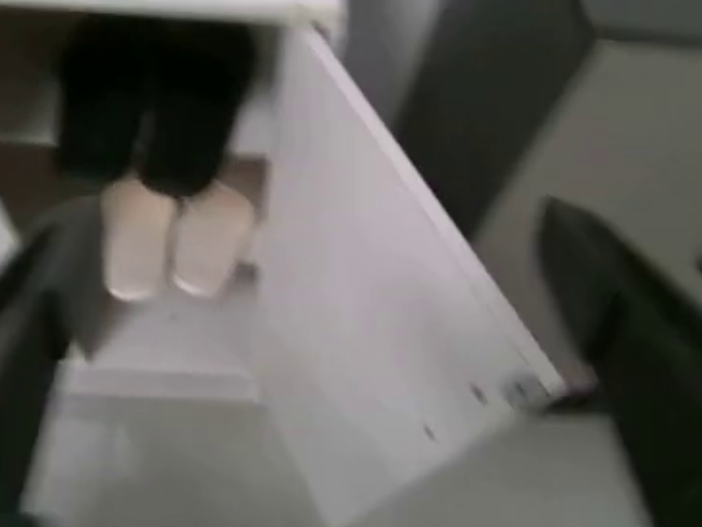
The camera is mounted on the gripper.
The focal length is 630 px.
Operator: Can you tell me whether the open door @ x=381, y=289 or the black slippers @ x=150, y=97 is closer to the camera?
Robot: the open door
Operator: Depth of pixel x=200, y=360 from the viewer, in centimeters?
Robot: 101.5 centimeters
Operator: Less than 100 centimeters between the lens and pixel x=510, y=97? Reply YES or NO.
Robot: YES
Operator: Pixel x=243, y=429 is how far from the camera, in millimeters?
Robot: 1126 millimeters
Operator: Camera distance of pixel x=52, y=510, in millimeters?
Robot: 1017 millimeters
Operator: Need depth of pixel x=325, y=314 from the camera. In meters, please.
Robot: 0.586 meters
